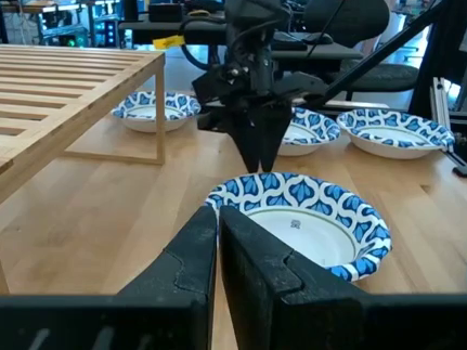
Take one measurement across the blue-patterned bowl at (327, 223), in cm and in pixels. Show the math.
Real size ≈ 17.2 cm
Opposite edges: (237, 178), (385, 255)
Size in pixels = √((385 - 237)² + (255 - 178)²) = 167 px
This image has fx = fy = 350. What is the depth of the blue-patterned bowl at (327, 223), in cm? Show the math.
Distance from the camera = focal length × real size / size in pixels = 350 × 17.2 / 167 = 36.0 cm
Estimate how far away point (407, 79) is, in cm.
137.2
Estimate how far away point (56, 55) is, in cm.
44.4
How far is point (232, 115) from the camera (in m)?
0.461
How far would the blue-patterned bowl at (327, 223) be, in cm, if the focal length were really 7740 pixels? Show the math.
Distance from the camera = focal length × real size / size in pixels = 7740 × 17.2 / 167 = 797.2 cm
